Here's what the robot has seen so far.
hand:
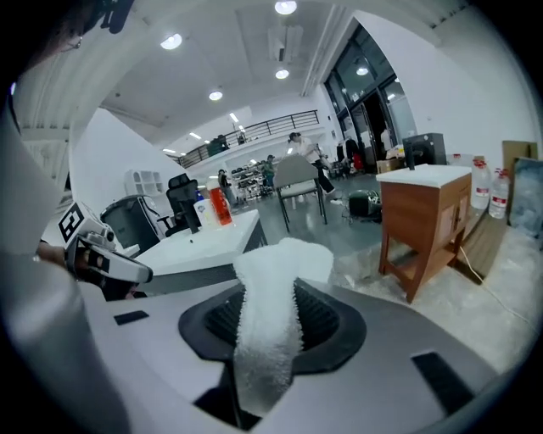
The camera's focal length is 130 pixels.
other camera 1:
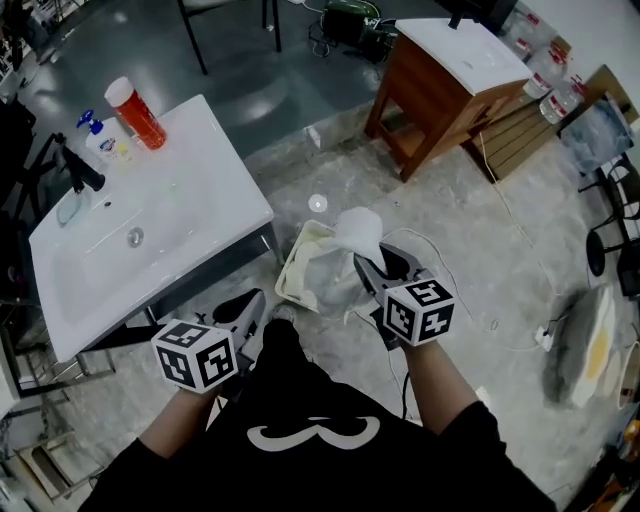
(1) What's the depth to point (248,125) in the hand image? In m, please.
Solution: 5.58 m
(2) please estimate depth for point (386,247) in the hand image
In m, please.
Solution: 0.72 m
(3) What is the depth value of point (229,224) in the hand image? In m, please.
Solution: 0.57 m
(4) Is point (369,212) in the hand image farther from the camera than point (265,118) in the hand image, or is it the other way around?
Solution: Point (265,118) in the hand image
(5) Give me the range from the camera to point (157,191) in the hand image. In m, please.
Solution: 2.55 m
